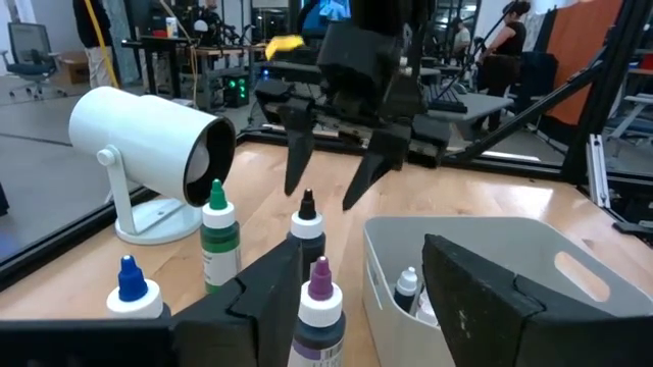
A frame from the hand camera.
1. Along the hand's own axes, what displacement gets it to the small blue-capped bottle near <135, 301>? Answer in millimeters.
It's 120 millimeters left, 69 millimeters down and 55 millimeters forward.
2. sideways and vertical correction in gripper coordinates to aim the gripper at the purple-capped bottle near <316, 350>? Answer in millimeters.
To line the gripper up with the purple-capped bottle near <316, 350> in its own frame, it should move 18 millimeters left and 99 millimeters down.
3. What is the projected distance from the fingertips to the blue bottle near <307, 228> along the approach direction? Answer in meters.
Around 0.151 meters forward.
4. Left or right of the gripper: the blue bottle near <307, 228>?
That's left.
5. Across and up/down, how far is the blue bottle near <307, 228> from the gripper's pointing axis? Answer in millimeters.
The sideways and vertical offset from the gripper's axis to the blue bottle near <307, 228> is 29 millimeters left and 72 millimeters down.
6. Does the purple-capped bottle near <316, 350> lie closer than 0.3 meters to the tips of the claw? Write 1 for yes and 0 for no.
1
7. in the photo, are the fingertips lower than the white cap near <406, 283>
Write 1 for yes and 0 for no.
0.
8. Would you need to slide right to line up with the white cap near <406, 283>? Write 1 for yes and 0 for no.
1
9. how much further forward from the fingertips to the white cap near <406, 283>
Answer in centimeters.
Around 13.5 centimeters to go.
